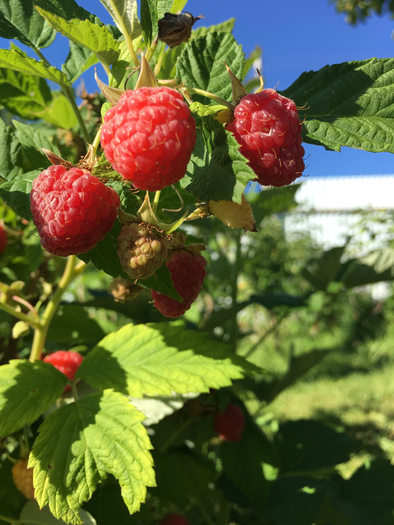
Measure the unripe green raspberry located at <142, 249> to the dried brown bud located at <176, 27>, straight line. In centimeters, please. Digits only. 4.7
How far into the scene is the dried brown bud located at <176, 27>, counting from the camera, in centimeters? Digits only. 13.7
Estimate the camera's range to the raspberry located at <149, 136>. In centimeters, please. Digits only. 12.5
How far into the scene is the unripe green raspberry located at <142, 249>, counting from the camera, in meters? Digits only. 0.135
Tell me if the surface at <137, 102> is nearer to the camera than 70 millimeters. no
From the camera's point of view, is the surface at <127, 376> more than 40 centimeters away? no
